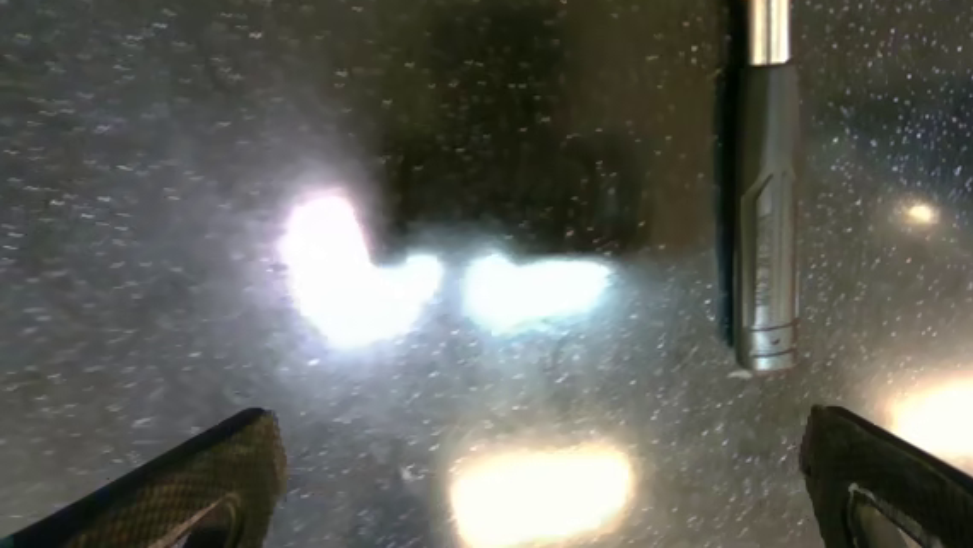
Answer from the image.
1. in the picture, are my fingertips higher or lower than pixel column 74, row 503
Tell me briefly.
The fingertips are higher in the picture.
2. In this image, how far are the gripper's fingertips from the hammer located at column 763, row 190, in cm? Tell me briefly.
Straight-line range from the fingertips to the hammer located at column 763, row 190: 7.5 centimetres.
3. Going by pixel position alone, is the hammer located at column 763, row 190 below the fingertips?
No.
